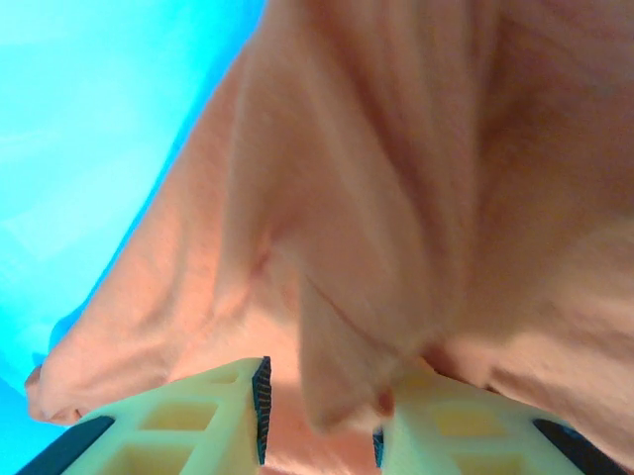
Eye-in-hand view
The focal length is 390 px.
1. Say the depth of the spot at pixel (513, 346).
4 inches.
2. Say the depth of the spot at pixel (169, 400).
3 inches.
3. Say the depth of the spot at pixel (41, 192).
6 inches.
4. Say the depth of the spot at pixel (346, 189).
3 inches.
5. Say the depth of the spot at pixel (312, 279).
4 inches.
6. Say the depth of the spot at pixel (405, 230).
3 inches.
